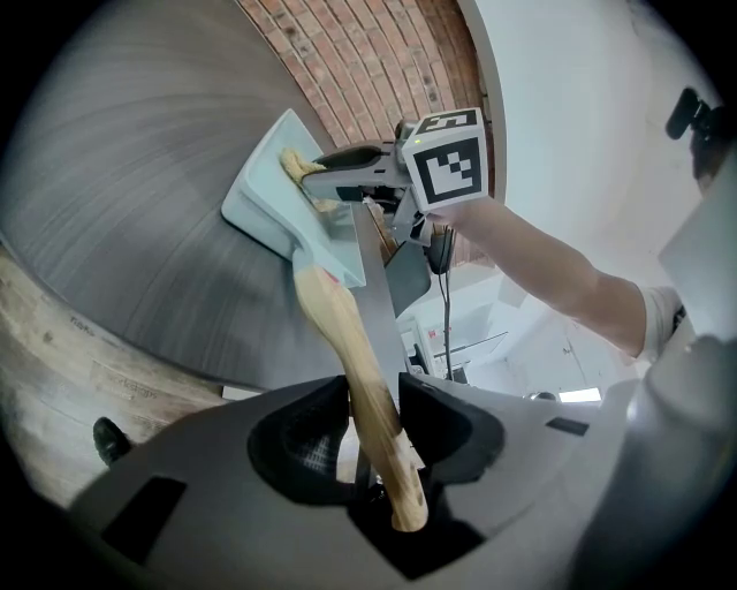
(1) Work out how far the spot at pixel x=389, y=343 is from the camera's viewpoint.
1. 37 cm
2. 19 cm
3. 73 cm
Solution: 1
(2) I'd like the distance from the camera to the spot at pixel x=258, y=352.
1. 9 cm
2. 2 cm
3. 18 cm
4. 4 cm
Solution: 1
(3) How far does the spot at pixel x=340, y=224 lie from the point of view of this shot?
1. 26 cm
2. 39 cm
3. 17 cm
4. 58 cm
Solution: 1
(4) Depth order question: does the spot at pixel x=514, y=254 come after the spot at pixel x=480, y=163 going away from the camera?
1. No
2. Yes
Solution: 2
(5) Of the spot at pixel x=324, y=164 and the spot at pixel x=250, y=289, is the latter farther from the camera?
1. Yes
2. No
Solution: 2
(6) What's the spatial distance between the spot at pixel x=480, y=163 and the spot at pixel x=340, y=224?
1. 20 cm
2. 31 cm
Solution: 1
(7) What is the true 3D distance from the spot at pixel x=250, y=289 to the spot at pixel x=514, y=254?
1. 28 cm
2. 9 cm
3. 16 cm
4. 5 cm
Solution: 1
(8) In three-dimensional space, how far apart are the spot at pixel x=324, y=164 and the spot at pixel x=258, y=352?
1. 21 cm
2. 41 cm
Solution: 1
